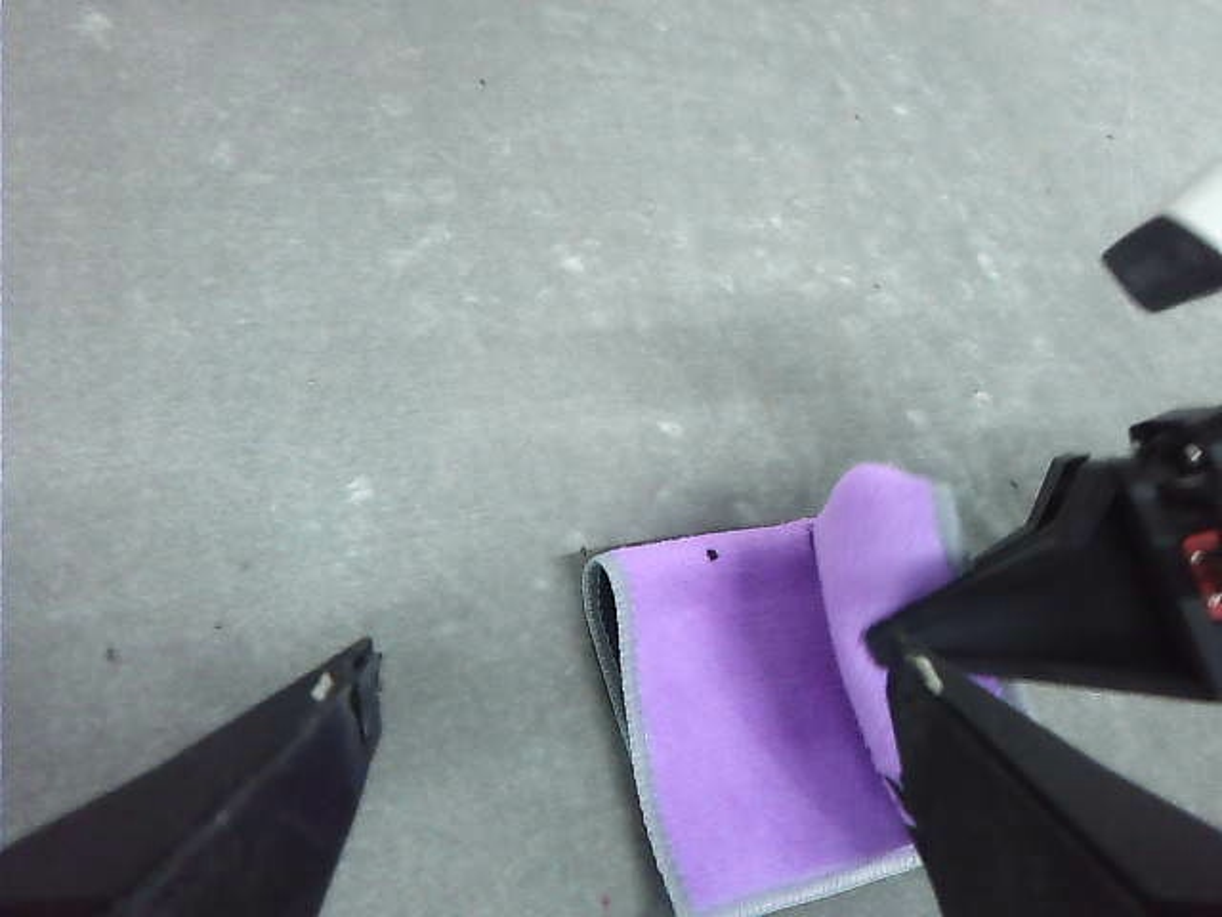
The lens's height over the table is 10.9 inches.
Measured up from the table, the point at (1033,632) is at 4.3 inches.
